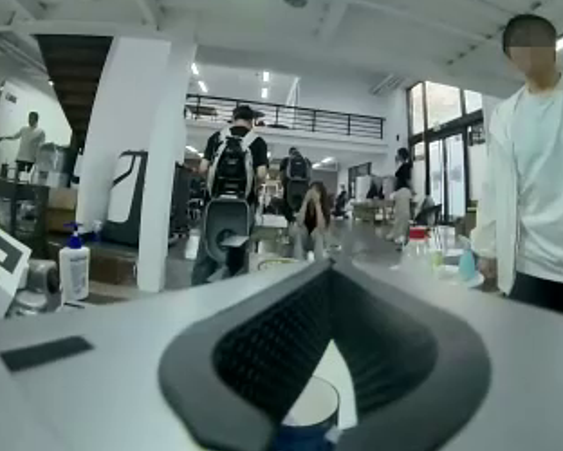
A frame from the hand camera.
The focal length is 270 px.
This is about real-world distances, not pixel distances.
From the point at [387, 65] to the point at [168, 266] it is 3.38 m.
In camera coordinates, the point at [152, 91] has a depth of 2.92 m.
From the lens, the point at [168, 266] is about 3.11 m away.
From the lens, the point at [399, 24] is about 2.05 m away.
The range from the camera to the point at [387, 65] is 2.62 m.
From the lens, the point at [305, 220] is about 2.70 m away.
